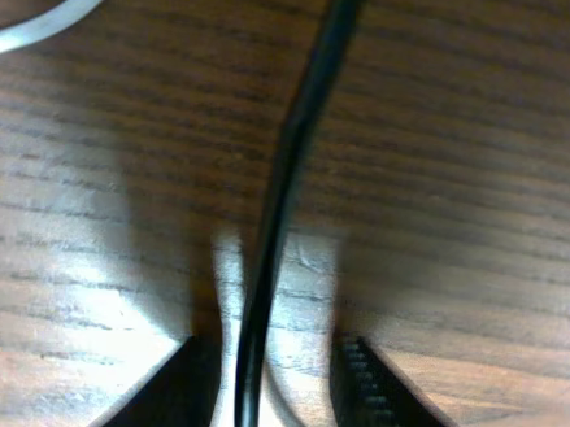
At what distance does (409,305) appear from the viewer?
0.094m

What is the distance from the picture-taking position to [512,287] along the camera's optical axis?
0.306 ft

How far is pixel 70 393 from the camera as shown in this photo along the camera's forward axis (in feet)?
0.326

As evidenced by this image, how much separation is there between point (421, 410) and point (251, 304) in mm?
40

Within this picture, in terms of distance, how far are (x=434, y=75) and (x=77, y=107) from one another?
6.0cm

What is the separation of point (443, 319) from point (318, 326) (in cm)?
2.8

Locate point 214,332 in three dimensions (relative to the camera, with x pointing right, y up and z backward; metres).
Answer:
(-0.016, -0.027, -0.094)

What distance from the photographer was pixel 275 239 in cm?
8.3

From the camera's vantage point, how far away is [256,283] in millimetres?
87

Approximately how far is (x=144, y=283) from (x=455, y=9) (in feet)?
0.246

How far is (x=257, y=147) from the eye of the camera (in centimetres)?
7.4

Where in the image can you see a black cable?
(292,161)

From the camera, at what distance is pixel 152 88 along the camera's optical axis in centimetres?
6.8

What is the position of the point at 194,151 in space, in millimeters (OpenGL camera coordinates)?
(-16, 11, -74)

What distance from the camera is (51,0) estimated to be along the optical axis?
62mm

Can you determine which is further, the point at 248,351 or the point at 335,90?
the point at 248,351

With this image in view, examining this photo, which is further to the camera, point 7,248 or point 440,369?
point 440,369
